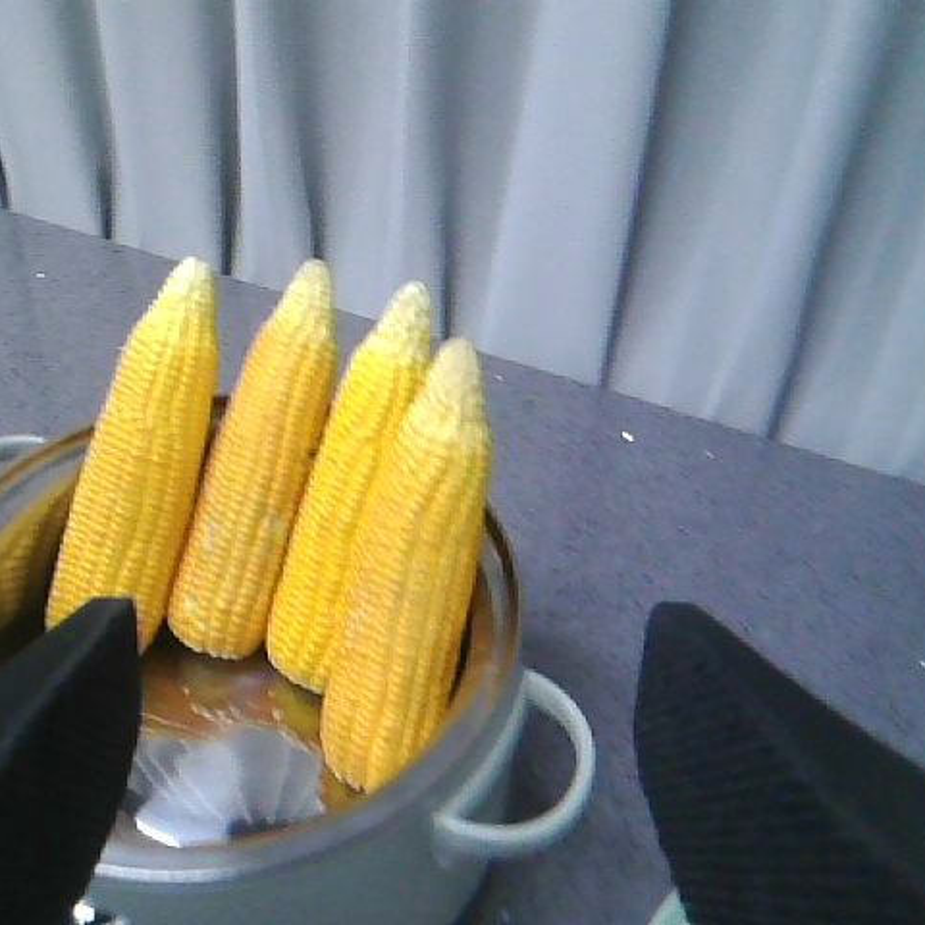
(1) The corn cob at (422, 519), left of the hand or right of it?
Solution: right
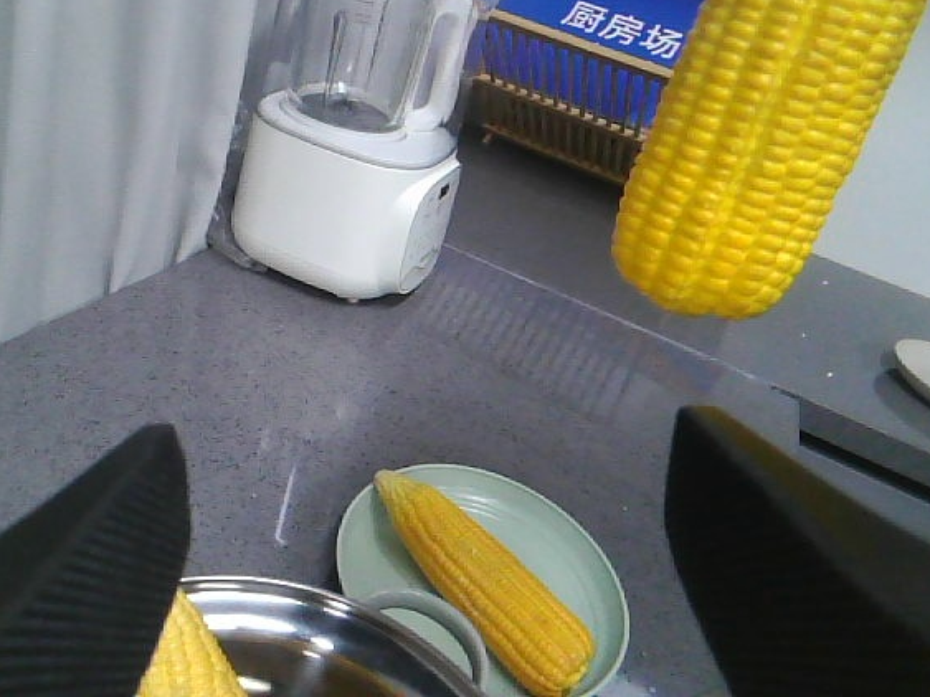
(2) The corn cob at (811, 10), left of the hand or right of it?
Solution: right
